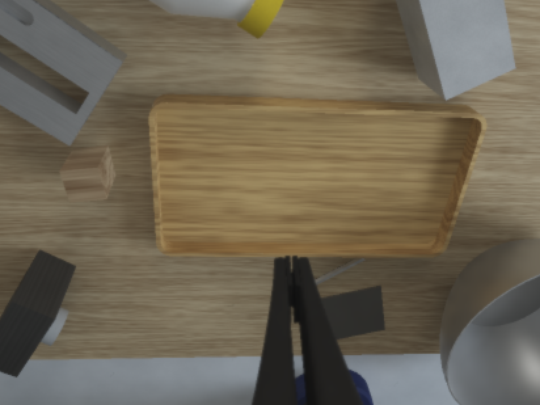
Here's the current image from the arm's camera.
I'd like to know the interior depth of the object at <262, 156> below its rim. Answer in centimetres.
1.4 centimeters
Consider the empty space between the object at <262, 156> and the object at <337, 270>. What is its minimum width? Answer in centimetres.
0.9 centimeters
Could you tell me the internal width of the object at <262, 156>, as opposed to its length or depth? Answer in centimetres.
11.2 centimeters
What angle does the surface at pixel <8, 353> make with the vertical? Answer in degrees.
90°
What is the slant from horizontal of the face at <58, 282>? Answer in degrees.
90°
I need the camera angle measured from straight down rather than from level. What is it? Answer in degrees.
30°
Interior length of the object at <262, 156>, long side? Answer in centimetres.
21.9 centimeters
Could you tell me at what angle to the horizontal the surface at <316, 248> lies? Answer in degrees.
82°
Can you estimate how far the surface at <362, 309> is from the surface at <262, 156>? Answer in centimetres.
17.7 centimeters
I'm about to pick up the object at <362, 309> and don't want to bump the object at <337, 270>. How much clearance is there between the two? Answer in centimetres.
1.7 centimeters
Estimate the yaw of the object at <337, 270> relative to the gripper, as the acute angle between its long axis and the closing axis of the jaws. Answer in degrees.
32°
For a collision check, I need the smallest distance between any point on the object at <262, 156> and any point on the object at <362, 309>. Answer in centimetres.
4.3 centimeters
